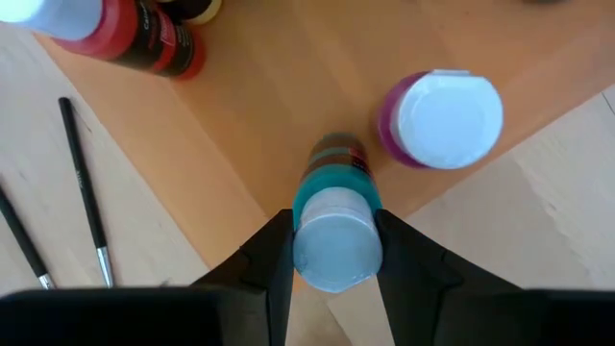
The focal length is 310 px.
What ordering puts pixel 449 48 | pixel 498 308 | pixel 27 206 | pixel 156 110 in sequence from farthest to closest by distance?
pixel 27 206
pixel 156 110
pixel 449 48
pixel 498 308

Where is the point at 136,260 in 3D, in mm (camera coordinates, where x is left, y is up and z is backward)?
(118, -62, -216)

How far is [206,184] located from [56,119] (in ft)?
0.374

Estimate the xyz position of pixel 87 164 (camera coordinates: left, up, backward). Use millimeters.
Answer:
(149, 4, -211)

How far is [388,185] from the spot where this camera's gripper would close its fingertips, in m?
0.086

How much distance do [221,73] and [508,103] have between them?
0.165 metres

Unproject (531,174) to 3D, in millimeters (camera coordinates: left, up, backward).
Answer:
(-127, -2, -173)

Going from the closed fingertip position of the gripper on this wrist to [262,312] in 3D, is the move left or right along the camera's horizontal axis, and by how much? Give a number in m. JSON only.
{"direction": "left", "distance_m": 0.018}

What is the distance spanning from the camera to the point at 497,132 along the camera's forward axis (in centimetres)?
8.0

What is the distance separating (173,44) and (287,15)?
0.067m

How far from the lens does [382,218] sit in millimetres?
96

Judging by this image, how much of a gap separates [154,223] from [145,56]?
0.116 m

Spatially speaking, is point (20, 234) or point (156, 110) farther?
point (20, 234)

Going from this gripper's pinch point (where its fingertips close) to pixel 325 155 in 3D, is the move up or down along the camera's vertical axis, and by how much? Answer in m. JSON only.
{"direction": "up", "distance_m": 0.026}

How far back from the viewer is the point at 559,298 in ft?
0.118

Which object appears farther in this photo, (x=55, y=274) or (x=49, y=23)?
(x=55, y=274)

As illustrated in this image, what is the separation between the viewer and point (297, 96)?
0.185 meters

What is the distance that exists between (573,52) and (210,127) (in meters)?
0.205

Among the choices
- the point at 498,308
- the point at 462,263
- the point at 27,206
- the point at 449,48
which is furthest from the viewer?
the point at 27,206

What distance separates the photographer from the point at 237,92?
0.190m

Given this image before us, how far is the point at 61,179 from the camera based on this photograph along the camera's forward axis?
21.6 centimetres

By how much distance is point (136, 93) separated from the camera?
7.84 inches

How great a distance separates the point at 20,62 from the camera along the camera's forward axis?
208mm

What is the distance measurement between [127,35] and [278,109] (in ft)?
0.282

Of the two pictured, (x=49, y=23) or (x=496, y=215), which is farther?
(x=496, y=215)

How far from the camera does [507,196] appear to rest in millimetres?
177

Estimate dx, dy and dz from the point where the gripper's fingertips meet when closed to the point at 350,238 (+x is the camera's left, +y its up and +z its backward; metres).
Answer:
(-0.002, -0.001, 0.021)
